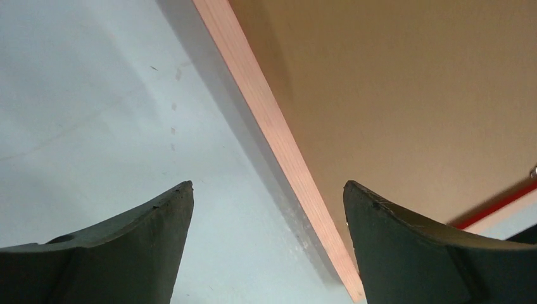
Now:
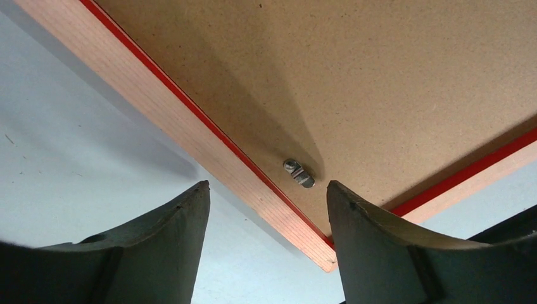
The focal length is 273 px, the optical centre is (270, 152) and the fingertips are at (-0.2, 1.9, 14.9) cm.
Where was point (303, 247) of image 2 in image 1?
[345, 280]
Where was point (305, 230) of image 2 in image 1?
[350, 266]
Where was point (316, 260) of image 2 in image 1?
[350, 291]
